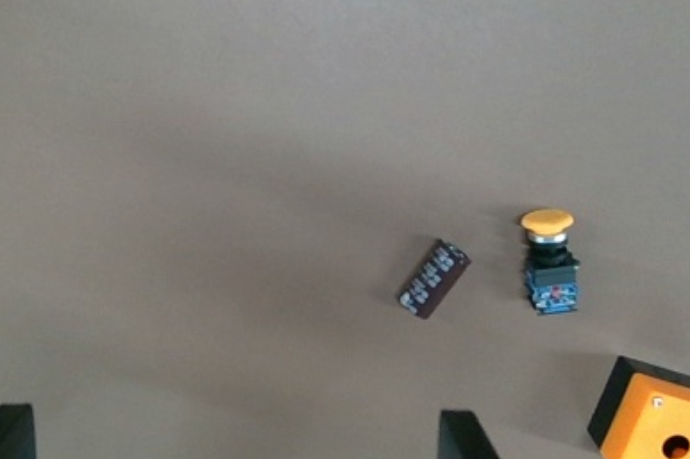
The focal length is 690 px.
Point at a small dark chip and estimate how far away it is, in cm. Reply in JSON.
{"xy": [445, 261], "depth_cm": 55.0}
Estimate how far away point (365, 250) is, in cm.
57.9
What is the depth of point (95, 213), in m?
0.588
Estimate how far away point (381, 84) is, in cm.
55.2
